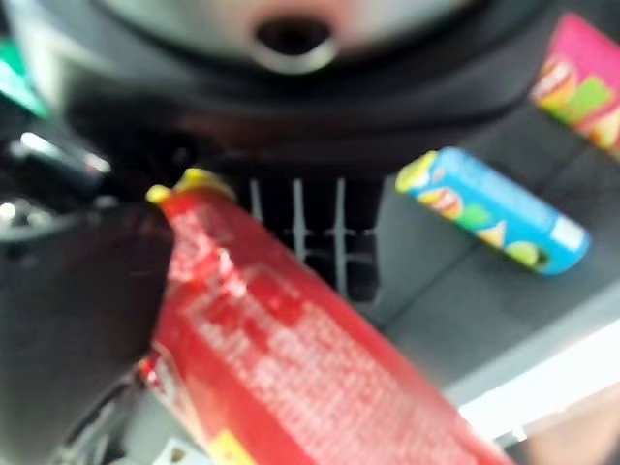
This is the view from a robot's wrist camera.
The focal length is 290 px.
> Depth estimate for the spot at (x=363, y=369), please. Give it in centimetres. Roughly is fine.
Approx. 8 centimetres
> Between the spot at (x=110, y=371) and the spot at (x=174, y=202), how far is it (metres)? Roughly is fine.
Approx. 0.05 metres
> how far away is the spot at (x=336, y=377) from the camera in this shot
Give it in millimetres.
Approx. 76 millimetres
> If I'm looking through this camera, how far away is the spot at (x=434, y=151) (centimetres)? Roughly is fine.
Approx. 7 centimetres
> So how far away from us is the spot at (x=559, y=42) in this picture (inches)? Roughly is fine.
Approx. 9 inches
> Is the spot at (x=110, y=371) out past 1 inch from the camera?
Yes
